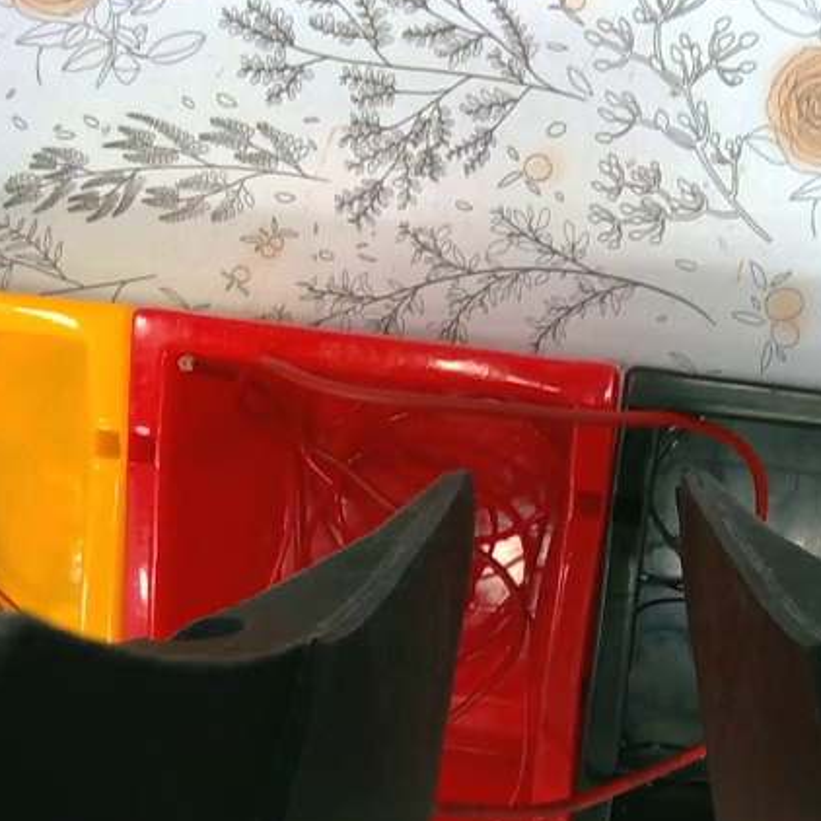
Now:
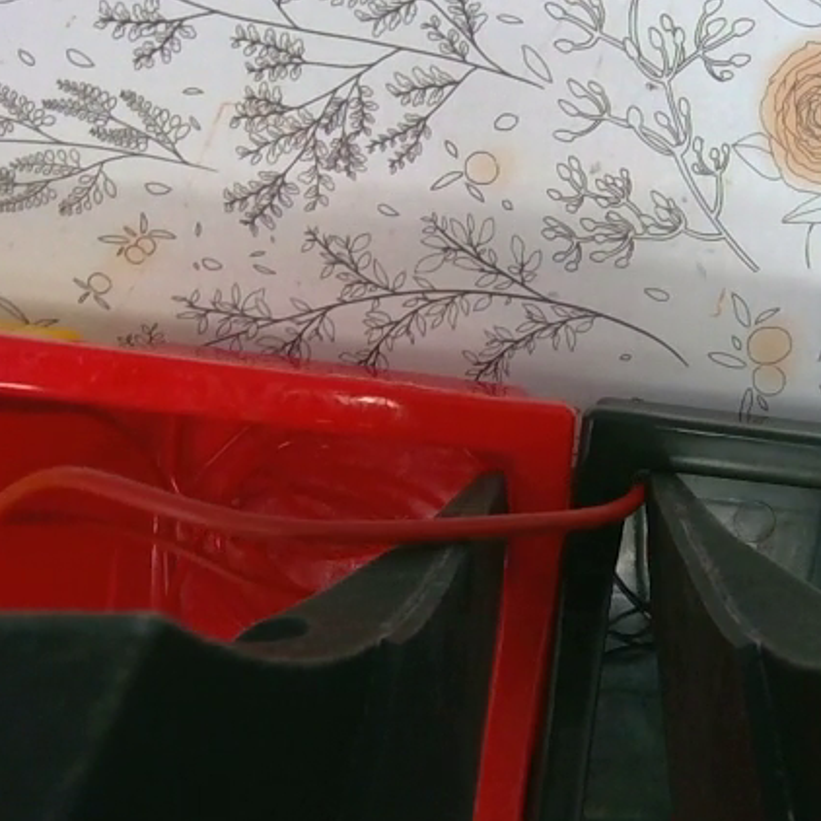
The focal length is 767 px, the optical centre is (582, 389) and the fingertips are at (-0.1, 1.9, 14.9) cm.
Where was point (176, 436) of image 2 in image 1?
[305, 405]
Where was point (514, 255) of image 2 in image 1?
[566, 237]
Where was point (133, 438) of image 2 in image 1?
[275, 404]
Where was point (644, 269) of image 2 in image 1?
[675, 244]
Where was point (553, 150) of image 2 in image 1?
[596, 150]
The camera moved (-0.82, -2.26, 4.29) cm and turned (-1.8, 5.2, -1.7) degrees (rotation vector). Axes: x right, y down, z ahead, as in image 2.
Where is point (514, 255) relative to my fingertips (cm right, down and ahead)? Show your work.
Same point in image 1: (566, 237)
Lens distortion: small
Corrected for the turn = (566, 237) rotated by (1.8, -5.2, 1.7) degrees = (501, 209)
Parallax in y = 209 - 255 = -46 px
Pixels from centre = 209 - 389 = -180 px
Depth = (focal length * move down - pixels from centre * move ahead) / parallax = (767 * (-2.26) - (-180) * 4.29) / (-46) = (-1733.42 - (-772.2)) / (-46) = -961.22 / (-46) = 20.9 cm
Right of the camera = (x - centre x) * depth / focal length = (514 - 582) * 20.9 / 767 = -1.9 cm
Down from the camera = (y - centre y) * depth / focal length = (255 - 389) * 20.9 / 767 = -3.7 cm
From the fingertips = (right, down, depth) - fingertips = (-1.9, -3.7, 20.9) - (-0.1, 1.9, 14.9) = (-1.8, -5.6, 6.0) cm
Between the fingers? no
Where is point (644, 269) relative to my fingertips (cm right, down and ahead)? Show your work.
Same point in image 1: (675, 244)
Lens distortion: small
Corrected for the turn = (675, 244) rotated by (1.8, -5.2, 1.7) degrees = (610, 222)
Parallax in y = 222 - 269 = -47 px
Pixels from centre = 222 - 389 = -167 px
Depth = (focal length * move down - pixels from centre * move ahead) / parallax = (767 * (-2.26) - (-167) * 4.29) / (-47) = (-1733.42 - (-716.43)) / (-47) = -1016.99 / (-47) = 21.6 cm
Right of the camera = (x - centre x) * depth / focal length = (644 - 582) * 21.6 / 767 = 1.7 cm
Down from the camera = (y - centre y) * depth / focal length = (269 - 389) * 21.6 / 767 = -3.4 cm
From the fingertips = (right, down, depth) - fingertips = (1.7, -3.4, 21.6) - (-0.1, 1.9, 14.9) = (1.8, -5.3, 6.7) cm
Between the fingers? no
